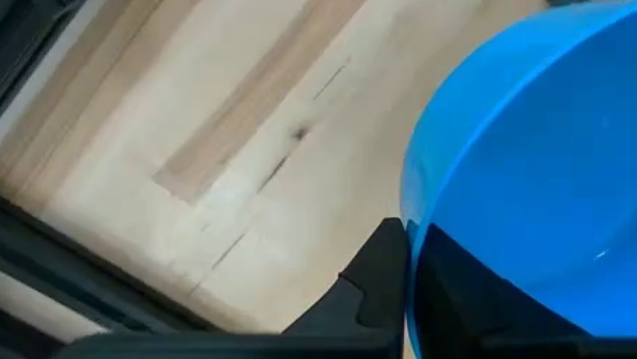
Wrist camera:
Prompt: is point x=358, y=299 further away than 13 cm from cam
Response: No.

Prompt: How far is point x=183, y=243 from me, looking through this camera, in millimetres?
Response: Depth: 247 mm.

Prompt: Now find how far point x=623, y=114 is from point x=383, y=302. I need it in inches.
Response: Somewhere around 4.0 in.

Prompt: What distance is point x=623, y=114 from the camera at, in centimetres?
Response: It's 12.0 cm away.

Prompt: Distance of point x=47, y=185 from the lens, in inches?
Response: Its depth is about 9.3 in.

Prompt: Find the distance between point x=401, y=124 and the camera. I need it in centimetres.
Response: It's 23.1 cm away.

